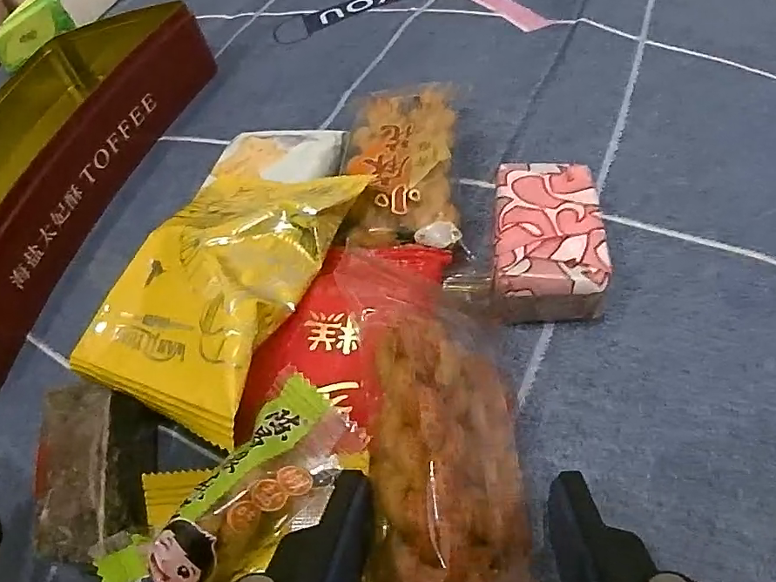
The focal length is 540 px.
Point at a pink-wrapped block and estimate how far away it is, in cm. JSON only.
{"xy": [551, 269], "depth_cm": 14.3}
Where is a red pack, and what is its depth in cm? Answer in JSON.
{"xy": [324, 340], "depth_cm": 14.5}
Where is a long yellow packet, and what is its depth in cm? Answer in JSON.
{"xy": [212, 280], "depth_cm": 13.6}
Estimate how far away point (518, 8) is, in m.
0.251
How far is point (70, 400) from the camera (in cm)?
14.1
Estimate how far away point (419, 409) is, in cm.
11.3
